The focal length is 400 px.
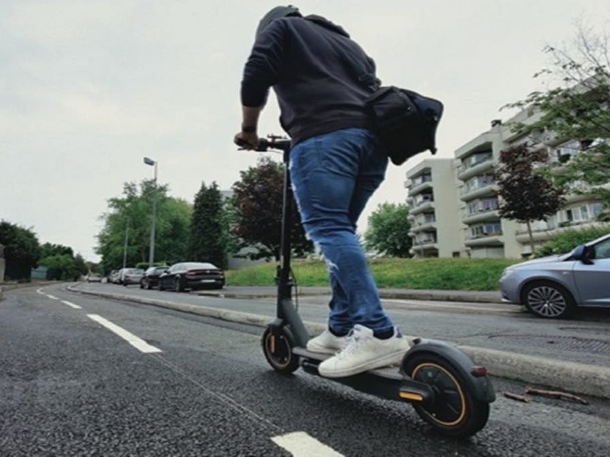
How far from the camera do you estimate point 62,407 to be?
1847mm

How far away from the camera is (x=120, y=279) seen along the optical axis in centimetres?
4121

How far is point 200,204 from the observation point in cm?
6411

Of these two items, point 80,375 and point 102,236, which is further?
point 102,236

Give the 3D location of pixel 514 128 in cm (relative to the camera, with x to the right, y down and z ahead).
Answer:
(561, -267, 1039)

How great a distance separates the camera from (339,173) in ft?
6.32

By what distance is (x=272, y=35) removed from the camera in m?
1.99

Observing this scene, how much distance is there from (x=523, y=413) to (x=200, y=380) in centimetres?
169

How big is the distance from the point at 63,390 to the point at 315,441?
1.46 metres

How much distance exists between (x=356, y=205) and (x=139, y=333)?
3.23 metres

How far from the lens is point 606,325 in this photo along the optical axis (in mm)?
5104

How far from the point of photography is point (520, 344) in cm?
343

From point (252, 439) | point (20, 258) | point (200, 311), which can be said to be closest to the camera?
point (252, 439)

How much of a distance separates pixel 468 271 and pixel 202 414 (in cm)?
1327

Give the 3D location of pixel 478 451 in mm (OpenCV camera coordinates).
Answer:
(610, 779, 1362)

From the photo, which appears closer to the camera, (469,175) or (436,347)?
(436,347)

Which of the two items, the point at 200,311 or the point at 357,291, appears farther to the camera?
the point at 200,311

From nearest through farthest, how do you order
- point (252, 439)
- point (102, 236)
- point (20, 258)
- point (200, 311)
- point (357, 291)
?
point (252, 439), point (357, 291), point (200, 311), point (20, 258), point (102, 236)

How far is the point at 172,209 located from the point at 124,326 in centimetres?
7004

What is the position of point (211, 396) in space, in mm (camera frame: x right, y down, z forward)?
(-461, 837, 1997)

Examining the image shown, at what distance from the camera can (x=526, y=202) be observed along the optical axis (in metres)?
21.3

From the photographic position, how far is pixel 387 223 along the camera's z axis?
3100 inches

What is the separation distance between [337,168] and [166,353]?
7.08 feet
